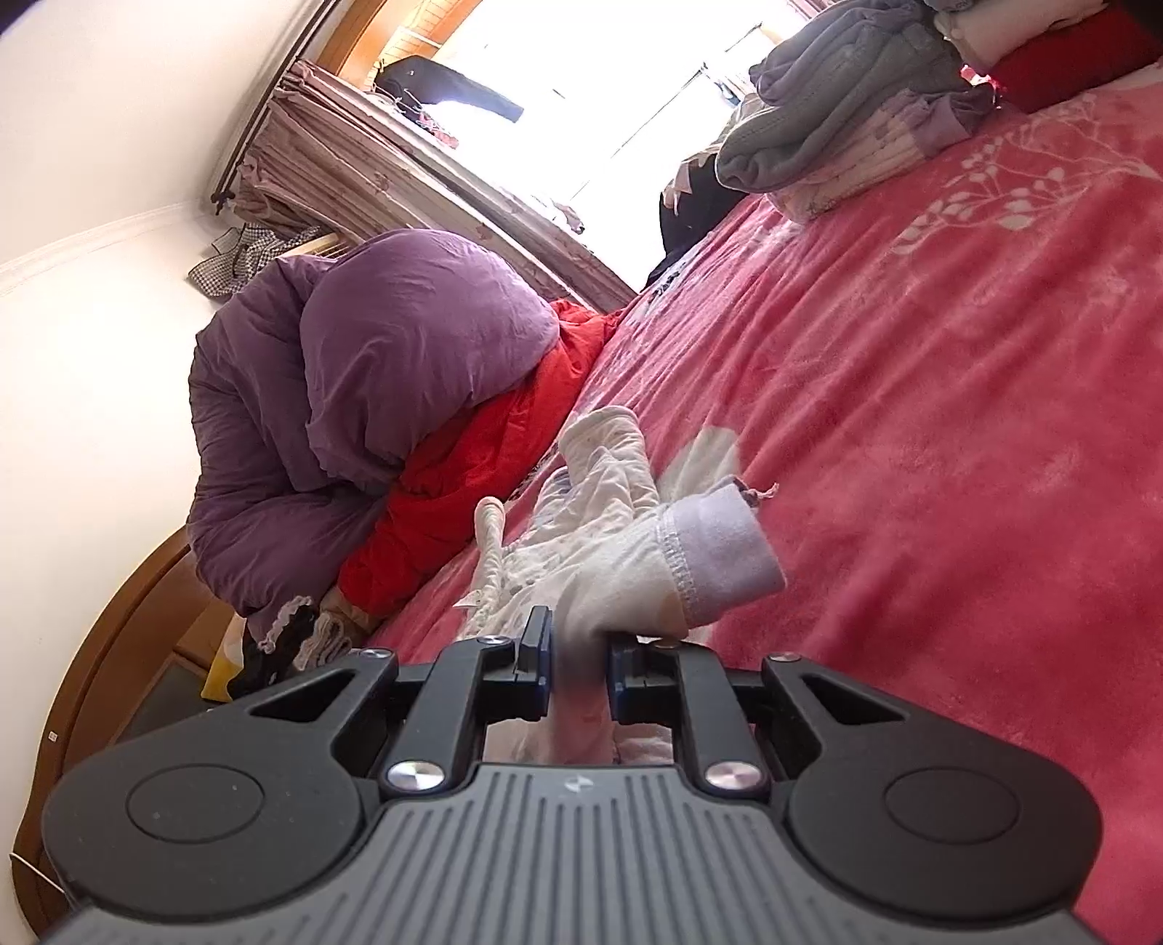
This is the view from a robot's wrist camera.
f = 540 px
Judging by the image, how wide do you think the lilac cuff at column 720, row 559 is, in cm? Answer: 2.1 cm
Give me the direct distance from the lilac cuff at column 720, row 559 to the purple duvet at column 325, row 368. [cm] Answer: 75.5 cm
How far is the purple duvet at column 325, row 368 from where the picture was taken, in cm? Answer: 72.2 cm
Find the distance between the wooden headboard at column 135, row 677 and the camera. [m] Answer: 0.970 m
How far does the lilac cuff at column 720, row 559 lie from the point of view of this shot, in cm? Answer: 11.0 cm
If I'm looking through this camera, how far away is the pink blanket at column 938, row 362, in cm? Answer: 18.4 cm
